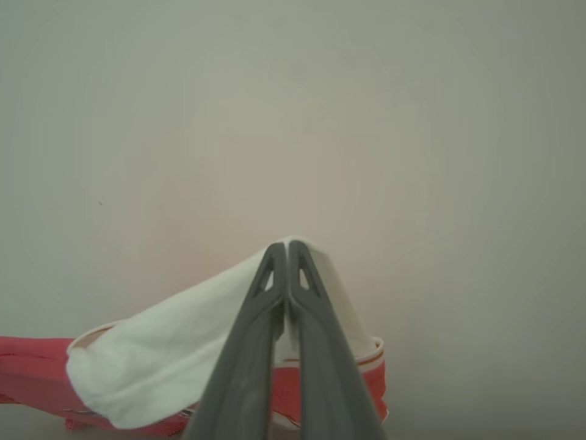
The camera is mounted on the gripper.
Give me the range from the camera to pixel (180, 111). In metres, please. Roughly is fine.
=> 0.37
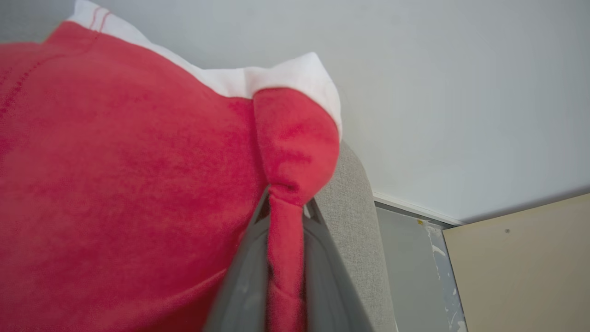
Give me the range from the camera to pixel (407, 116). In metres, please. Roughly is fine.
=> 0.40
